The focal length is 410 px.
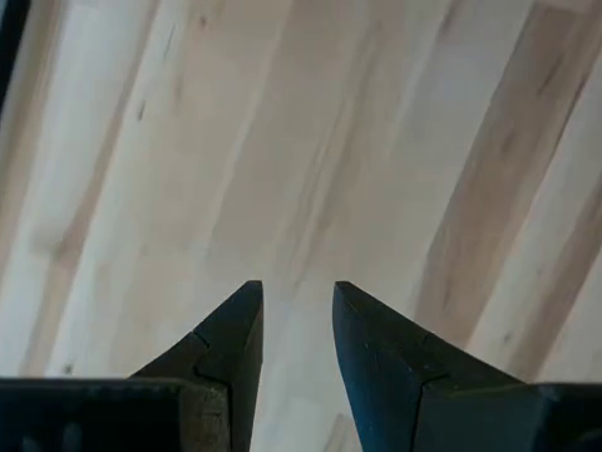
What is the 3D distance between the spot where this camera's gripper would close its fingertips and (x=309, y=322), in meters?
0.17

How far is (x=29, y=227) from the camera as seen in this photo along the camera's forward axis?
289 millimetres

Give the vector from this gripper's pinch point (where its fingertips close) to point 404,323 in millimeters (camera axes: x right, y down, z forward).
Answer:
(20, -1, -28)

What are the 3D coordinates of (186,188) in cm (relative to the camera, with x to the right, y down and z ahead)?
(-7.9, -2.5, 27.5)

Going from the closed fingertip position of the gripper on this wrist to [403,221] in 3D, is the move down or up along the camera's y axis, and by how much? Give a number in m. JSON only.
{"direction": "up", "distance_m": 0.023}

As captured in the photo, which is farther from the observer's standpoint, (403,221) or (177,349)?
(403,221)

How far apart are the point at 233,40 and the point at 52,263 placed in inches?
8.20

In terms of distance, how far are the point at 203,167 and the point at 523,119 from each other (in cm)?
20.0

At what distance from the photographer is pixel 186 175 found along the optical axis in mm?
274

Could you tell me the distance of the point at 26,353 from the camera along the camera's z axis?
29.6cm

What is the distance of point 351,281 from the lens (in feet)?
0.88

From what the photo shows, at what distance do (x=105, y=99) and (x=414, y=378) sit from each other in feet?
0.94

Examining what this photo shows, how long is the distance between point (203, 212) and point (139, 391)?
0.25m

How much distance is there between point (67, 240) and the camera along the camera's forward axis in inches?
11.28

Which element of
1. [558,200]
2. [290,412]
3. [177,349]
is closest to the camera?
[177,349]

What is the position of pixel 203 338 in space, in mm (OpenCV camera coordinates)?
(-17, 20, 70)

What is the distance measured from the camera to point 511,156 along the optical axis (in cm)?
25.3

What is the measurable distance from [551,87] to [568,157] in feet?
0.14

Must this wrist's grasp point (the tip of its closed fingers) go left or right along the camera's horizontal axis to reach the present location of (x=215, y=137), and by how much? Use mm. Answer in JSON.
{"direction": "left", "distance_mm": 59}

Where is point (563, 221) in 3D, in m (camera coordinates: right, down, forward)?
(0.155, -0.002, 0.253)

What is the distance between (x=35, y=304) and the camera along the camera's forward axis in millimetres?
292

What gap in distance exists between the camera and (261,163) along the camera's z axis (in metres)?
0.27

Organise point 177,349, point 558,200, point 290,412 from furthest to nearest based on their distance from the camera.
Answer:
point 290,412 → point 558,200 → point 177,349

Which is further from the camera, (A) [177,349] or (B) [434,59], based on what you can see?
(B) [434,59]

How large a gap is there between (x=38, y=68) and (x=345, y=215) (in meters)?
0.25

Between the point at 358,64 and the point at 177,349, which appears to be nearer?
the point at 177,349

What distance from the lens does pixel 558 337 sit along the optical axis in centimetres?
25.7
